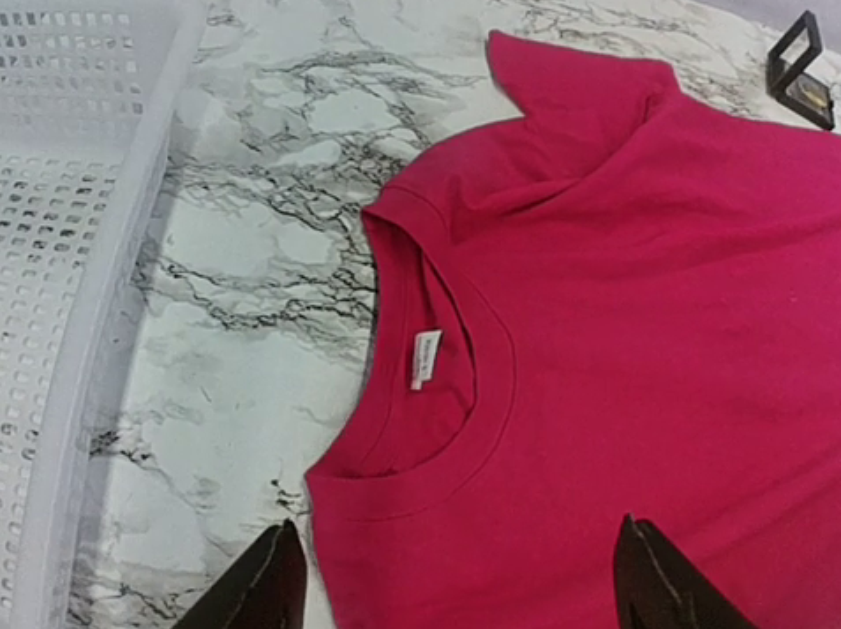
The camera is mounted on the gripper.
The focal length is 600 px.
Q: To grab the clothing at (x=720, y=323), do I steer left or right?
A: right
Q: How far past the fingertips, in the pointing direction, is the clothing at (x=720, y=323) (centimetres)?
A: 23.8 cm
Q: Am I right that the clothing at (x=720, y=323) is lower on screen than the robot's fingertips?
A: no
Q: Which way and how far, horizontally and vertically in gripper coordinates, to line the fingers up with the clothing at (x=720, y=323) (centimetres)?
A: 16.7 cm right and 10.4 cm down
